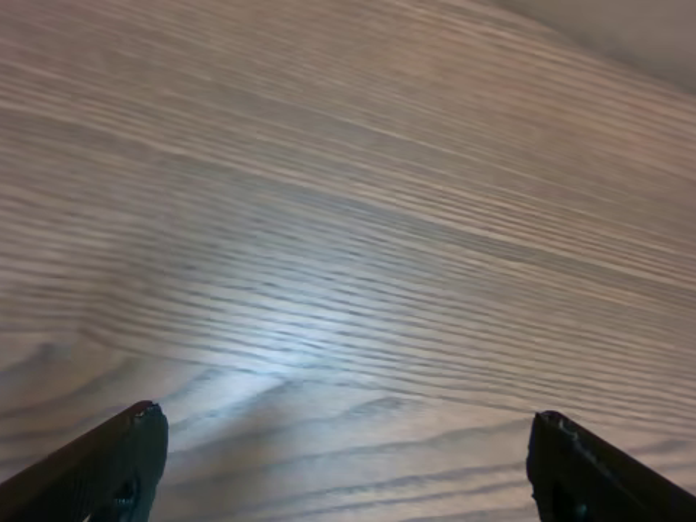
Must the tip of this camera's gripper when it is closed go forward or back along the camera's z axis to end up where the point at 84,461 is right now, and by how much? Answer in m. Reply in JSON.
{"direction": "back", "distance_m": 0.027}

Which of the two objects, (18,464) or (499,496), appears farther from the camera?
(499,496)

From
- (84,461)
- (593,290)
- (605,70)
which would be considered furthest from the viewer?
(605,70)

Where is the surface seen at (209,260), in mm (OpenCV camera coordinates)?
(-61, 0, 207)

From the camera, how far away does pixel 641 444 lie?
263 mm

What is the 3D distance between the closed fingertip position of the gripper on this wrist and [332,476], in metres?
0.123

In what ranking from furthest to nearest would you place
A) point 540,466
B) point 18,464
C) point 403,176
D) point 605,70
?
point 605,70 → point 403,176 → point 18,464 → point 540,466

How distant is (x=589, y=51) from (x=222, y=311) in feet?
1.010

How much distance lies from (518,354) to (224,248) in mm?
161

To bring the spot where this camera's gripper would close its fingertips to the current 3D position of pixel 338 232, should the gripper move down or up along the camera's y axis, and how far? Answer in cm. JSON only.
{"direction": "up", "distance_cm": 4.8}

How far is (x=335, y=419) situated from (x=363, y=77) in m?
0.178

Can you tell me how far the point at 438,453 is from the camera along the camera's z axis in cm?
22.1

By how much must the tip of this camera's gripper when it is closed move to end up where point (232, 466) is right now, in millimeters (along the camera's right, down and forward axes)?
(-47, 49, 95)

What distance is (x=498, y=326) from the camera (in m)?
0.249

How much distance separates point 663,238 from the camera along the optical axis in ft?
1.015

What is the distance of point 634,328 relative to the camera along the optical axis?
28.2 centimetres

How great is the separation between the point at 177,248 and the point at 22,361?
71 millimetres

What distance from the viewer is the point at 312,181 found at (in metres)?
0.232

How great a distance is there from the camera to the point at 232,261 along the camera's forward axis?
0.210 metres

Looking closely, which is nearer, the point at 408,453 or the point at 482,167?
the point at 408,453

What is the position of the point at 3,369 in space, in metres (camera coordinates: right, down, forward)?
(-0.127, 0.040, 0.173)

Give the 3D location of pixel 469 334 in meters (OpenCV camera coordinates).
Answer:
(0.062, 0.038, 0.242)

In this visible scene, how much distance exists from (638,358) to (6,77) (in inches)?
13.91

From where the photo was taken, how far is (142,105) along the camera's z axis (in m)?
0.214

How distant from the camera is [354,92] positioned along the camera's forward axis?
0.832ft

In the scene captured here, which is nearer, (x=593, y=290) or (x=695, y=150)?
(x=593, y=290)

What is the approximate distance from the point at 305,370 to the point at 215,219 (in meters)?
0.079
